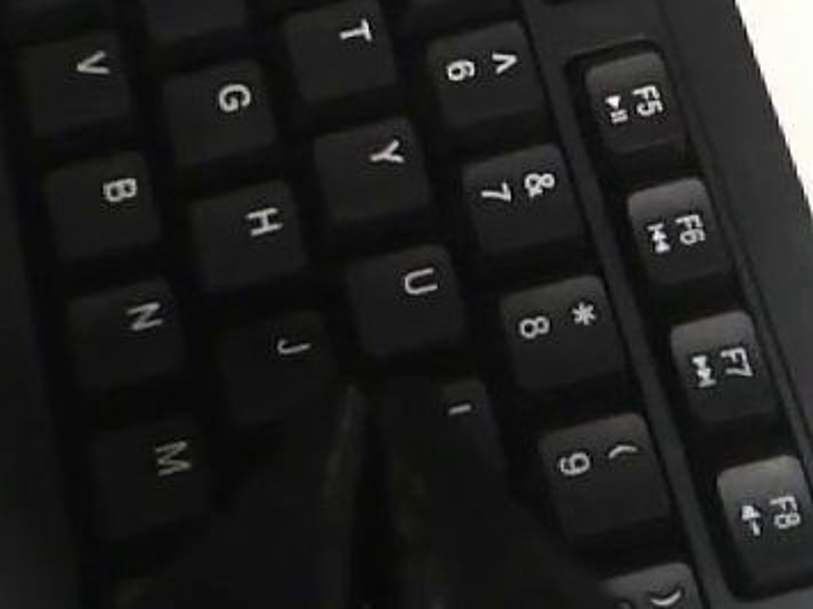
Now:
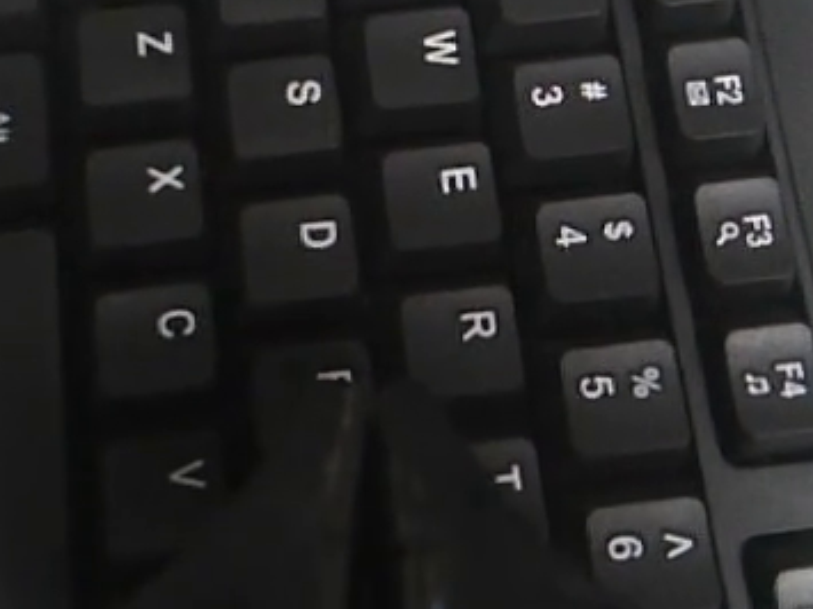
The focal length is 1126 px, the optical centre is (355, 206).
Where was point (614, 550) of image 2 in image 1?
[451, 71]
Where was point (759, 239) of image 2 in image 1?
out of view
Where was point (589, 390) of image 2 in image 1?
out of view
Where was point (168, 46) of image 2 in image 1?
out of view
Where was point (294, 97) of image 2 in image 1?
out of view
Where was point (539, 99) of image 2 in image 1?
out of view
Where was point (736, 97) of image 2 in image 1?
out of view
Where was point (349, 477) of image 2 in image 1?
on the gripper
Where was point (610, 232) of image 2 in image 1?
out of view
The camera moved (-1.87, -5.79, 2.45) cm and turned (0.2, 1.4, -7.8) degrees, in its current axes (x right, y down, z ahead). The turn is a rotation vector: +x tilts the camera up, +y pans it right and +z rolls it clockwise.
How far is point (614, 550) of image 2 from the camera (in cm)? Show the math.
Match in image 1: (451, 71)
Lens distortion: small
Corrected for the turn = (451, 71) rotated by (-0.2, -1.4, 7.8) degrees = (441, 88)
Disparity in y = 88 − 550 = -462 px
Pixels from centre = 88 − 206 = -118 px
Depth = (focal length × move down − pixels from centre × move ahead) / disparity = (1126 × (-5.79) − (-118) × 2.45) / (-462) = (-6519.54 − (-289.1)) / (-462) = -6230.44 / (-462) = 13.5 cm
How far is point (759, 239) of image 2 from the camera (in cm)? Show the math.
Match in image 1: out of view, so can't triangulate
Depth by eye ≈ 14.5 cm
